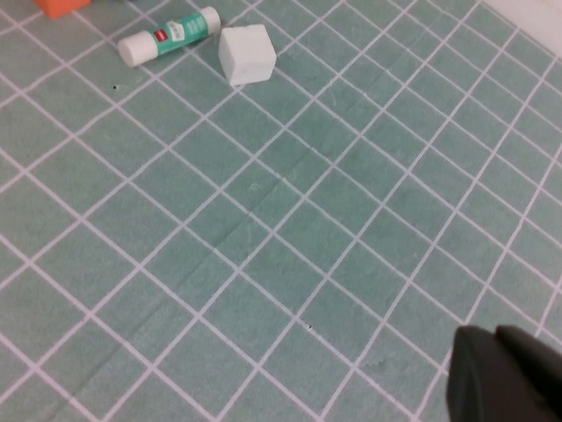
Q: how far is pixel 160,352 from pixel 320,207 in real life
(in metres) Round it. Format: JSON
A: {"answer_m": 0.15}
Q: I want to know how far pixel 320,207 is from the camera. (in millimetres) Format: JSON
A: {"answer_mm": 391}
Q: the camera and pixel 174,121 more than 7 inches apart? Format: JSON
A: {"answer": true}
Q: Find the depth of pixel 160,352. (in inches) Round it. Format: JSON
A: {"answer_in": 12}
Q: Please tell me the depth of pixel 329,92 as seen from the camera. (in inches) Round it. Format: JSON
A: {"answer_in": 17}
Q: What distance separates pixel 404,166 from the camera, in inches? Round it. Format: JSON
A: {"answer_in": 17}
